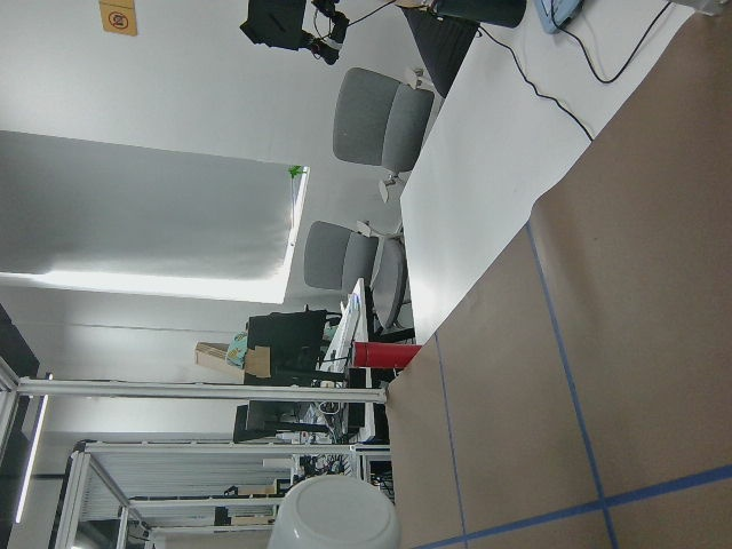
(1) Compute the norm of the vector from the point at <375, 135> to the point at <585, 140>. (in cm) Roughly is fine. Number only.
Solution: 176
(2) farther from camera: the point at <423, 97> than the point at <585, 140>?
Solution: Yes
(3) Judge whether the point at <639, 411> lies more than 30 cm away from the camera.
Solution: Yes
